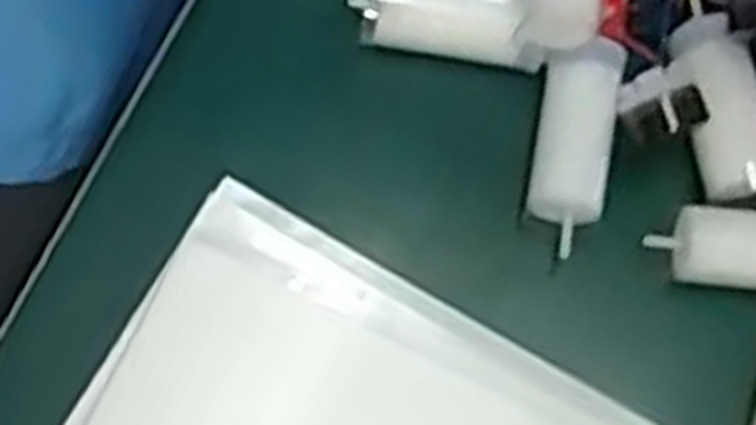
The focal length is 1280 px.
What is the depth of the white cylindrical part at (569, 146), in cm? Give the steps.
Edges: (597, 35), (563, 257)
Actual span ~ 6.1 cm
Apparent span = sqrt((597 - 563)**2 + (257 - 35)**2) = 225 px
Distance = focal length * actual span / apparent span = 1280 * 6.1 / 225 = 34.7 cm
